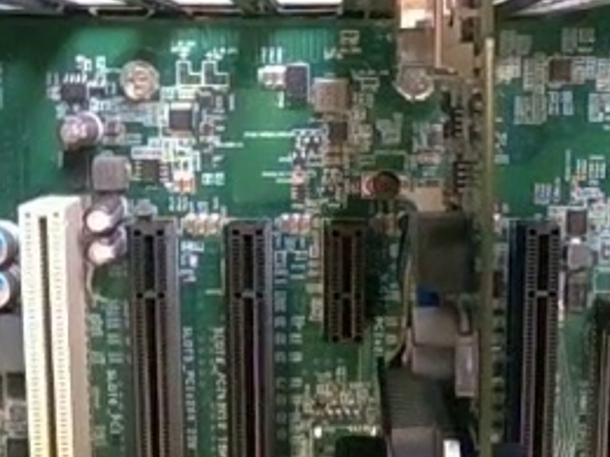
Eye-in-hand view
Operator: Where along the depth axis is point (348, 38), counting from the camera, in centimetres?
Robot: 19.4 centimetres
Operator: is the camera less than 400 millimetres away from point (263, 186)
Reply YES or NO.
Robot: YES
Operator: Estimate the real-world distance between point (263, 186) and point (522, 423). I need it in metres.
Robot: 0.075 metres
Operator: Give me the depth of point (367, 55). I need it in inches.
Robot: 7.7 inches
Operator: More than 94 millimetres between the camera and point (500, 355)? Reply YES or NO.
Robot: YES
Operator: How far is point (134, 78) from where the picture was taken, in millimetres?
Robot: 196 millimetres
